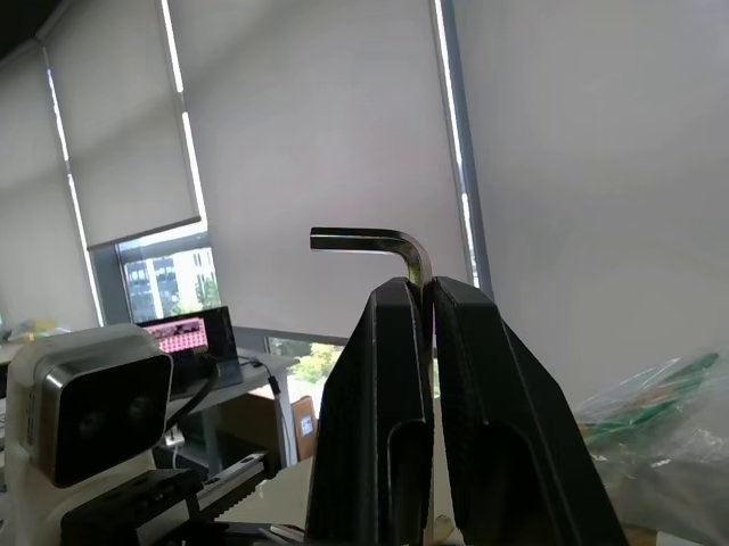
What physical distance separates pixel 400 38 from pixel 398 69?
67mm

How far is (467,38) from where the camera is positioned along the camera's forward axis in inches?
34.95

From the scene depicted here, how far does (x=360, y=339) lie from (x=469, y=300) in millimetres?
21

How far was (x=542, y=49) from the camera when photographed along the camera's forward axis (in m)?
0.790

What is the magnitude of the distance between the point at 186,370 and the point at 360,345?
0.475ft

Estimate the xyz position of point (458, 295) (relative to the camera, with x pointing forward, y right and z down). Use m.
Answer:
(0.084, 0.019, 0.004)

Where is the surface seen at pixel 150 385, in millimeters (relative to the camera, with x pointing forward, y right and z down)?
(168, -78, 42)

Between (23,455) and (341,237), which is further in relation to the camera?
(23,455)

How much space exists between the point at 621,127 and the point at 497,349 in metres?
0.808

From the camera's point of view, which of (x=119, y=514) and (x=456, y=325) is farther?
(x=119, y=514)

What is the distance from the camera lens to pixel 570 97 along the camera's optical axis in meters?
0.770

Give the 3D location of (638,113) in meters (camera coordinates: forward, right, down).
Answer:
(0.702, 0.442, -0.253)

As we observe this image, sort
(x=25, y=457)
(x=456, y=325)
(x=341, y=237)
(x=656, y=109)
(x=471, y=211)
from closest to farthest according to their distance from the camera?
(x=456, y=325)
(x=341, y=237)
(x=25, y=457)
(x=656, y=109)
(x=471, y=211)

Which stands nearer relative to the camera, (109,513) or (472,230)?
(109,513)

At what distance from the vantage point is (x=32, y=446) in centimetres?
14.3

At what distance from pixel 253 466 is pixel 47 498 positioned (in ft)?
0.265

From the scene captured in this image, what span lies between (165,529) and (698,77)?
827 millimetres

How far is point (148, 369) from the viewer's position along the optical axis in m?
0.165

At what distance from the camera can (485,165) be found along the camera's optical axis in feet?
2.983

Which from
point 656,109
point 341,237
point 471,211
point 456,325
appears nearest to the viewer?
point 456,325

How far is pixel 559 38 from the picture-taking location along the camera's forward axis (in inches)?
30.22

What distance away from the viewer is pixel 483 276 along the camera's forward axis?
955 mm

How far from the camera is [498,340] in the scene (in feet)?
0.235
